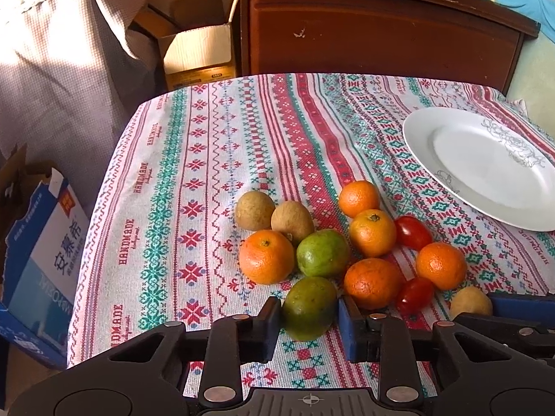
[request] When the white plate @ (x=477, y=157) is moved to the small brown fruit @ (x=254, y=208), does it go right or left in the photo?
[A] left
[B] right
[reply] A
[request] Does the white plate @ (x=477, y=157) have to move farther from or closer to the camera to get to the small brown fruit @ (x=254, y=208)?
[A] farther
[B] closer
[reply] B
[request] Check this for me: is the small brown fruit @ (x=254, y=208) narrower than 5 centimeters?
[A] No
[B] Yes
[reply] B
